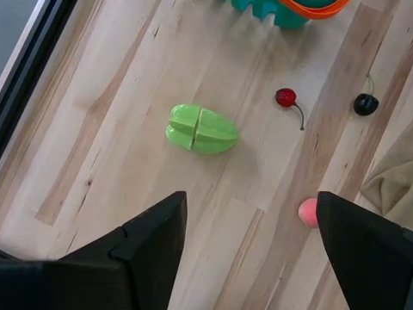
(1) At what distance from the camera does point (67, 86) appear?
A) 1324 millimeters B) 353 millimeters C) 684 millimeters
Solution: B) 353 millimeters
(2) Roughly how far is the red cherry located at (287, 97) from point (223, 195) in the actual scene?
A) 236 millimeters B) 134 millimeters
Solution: B) 134 millimeters
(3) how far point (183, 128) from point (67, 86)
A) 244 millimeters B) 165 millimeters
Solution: B) 165 millimeters
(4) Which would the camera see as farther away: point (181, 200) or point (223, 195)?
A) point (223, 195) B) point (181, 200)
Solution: A) point (223, 195)
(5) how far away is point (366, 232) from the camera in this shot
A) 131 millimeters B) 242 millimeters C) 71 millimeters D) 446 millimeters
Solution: C) 71 millimeters
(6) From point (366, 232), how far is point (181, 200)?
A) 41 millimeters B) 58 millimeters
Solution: B) 58 millimeters
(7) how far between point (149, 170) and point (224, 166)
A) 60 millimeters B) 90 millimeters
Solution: B) 90 millimeters
